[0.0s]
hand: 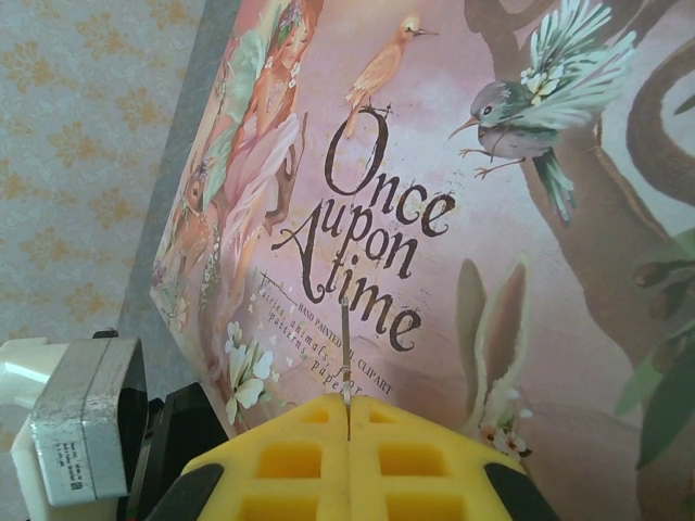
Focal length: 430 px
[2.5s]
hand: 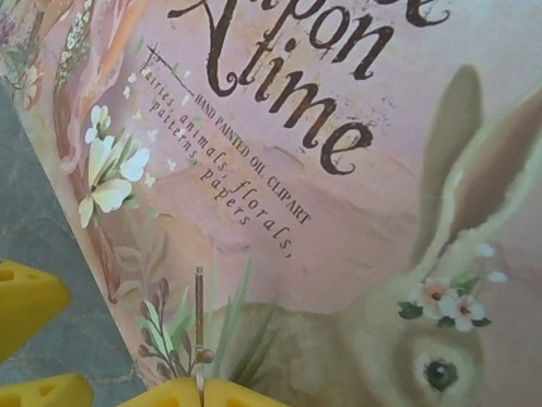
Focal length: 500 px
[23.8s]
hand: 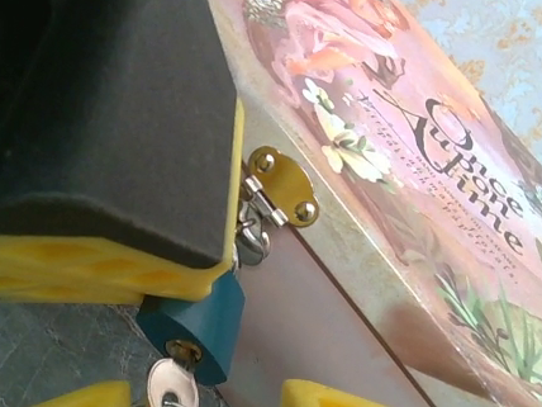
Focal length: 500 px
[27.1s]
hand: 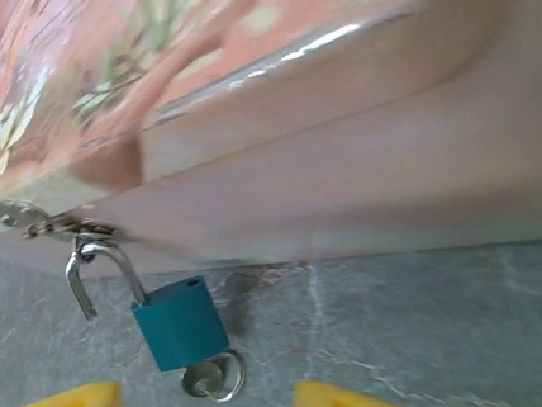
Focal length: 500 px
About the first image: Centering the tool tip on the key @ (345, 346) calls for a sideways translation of 0.002 m to the left.
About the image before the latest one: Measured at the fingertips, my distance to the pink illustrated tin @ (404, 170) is 0.094 m.
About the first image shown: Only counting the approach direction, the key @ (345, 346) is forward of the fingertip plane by 0.022 m.
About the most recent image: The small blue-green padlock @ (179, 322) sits 0.056 m from the gripper's fingertips.
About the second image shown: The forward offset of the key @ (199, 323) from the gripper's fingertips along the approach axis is 0.020 m.
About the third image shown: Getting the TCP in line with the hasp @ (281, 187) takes 0.018 m to the right and 0.026 m up.
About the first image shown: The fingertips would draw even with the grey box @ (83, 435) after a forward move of 0.022 m.
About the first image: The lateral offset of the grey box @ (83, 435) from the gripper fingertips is 0.082 m to the left.
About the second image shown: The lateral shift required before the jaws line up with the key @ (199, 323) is 0.002 m to the left.
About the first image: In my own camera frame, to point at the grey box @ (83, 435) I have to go down.
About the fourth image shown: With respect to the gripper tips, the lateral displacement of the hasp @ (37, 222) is 0.047 m to the left.
